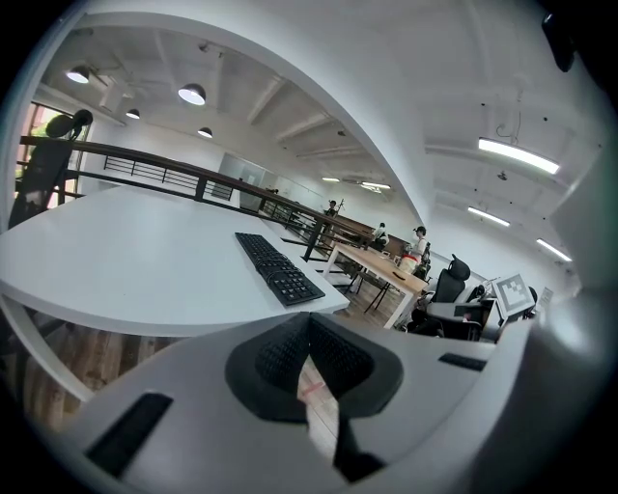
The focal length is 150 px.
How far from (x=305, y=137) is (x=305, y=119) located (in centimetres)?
109.1

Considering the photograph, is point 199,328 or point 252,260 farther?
point 252,260

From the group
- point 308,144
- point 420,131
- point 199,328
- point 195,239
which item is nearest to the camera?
point 199,328

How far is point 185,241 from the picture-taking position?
0.371m

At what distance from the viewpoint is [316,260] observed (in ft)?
6.237

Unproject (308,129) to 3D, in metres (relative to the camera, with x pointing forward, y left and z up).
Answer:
(4.079, 0.033, 3.786)

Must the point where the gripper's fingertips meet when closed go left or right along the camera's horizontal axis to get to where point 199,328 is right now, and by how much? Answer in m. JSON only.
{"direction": "left", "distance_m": 0.178}

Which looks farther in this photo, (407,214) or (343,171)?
(343,171)

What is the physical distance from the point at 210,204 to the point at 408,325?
2753mm

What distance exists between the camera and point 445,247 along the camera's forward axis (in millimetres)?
3894

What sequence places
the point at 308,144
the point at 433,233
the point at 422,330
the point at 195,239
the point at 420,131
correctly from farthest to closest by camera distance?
1. the point at 308,144
2. the point at 433,233
3. the point at 420,131
4. the point at 422,330
5. the point at 195,239

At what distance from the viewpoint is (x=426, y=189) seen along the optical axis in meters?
3.159

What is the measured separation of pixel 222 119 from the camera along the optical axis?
4068mm

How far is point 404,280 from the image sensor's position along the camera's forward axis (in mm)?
1112

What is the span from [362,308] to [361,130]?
2.308 meters

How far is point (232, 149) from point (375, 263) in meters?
6.637

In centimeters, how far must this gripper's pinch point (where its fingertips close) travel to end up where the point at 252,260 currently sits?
36.4

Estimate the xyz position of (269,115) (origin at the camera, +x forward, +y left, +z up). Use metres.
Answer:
(3.840, 1.318, 4.324)

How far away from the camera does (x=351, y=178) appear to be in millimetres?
5795

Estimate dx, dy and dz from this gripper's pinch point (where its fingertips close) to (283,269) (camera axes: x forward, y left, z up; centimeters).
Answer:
(30.7, 8.4, -1.9)

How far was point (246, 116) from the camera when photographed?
413.2 centimetres

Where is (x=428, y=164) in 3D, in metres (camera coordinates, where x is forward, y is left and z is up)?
(2.739, -2.911, 1.976)

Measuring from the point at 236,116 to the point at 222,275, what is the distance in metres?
6.721

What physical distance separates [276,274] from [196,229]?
38.6cm

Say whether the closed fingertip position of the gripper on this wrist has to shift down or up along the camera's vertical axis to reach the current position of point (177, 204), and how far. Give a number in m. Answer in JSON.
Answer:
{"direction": "up", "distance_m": 0.287}

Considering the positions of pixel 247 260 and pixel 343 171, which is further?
pixel 343 171

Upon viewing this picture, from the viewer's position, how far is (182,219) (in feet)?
1.652
